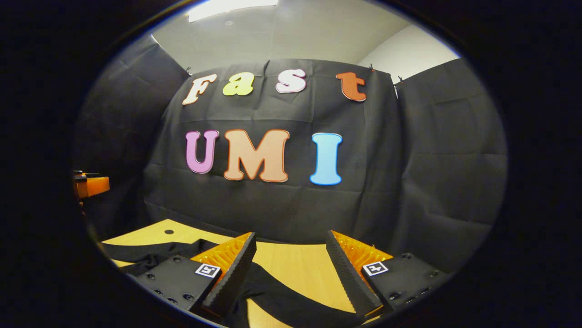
Depth reading at the point at (268, 121)? 758 mm
Check whether the distance from the camera to the point at (266, 145) exceeds 2000 mm. Yes or no? no
What's the spatial distance between the point at (268, 121) and the point at (259, 221)? 611 mm
How far is the point at (297, 153) from where the picture was taken? 746 mm
